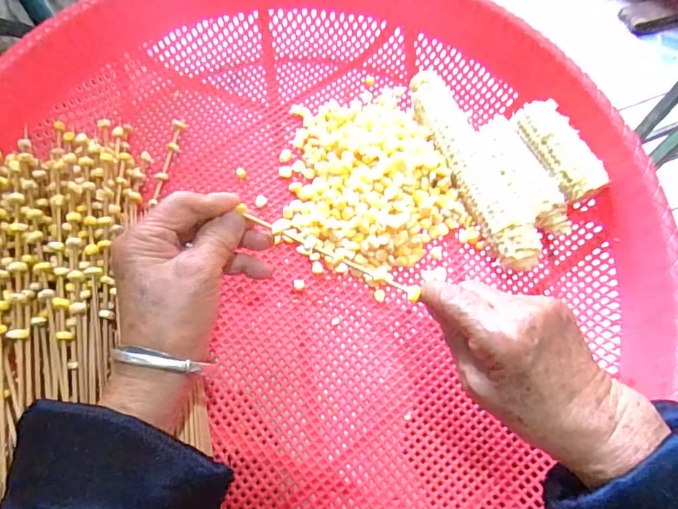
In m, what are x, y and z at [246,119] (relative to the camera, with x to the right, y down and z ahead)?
(-0.080, -0.116, 0.411)

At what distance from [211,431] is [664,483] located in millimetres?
262

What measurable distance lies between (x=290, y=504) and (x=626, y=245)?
0.299 m

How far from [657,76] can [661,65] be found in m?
0.032

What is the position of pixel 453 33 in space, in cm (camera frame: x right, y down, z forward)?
(9.9, -19.2, 41.3)

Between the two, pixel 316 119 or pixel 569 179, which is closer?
pixel 569 179

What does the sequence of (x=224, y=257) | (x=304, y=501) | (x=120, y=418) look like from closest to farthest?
(x=120, y=418), (x=224, y=257), (x=304, y=501)

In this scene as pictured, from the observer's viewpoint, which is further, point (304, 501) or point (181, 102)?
point (181, 102)

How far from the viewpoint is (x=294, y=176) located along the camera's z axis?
39.3cm

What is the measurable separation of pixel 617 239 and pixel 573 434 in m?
0.178

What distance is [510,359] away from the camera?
0.784 feet

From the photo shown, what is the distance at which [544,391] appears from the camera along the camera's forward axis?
24.0 centimetres

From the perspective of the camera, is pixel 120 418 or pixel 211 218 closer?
pixel 120 418

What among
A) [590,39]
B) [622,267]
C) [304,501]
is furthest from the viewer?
[590,39]

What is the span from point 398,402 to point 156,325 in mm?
178

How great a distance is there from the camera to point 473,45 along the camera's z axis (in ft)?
1.342

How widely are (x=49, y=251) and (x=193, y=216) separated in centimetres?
12.0

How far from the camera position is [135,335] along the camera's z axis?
24.0cm

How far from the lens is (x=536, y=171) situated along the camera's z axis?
1.206 feet

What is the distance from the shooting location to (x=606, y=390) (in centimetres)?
25.4

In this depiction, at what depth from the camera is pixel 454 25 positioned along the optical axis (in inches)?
16.04

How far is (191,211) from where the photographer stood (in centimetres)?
27.5

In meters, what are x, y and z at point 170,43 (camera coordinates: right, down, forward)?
(-0.150, -0.187, 0.421)
